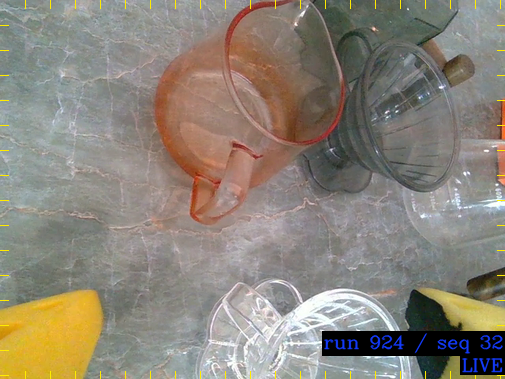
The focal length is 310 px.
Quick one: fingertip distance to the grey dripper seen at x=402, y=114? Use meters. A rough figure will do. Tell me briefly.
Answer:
About 0.22 m from the grey dripper seen at x=402, y=114.
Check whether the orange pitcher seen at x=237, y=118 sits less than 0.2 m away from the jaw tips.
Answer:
Yep.
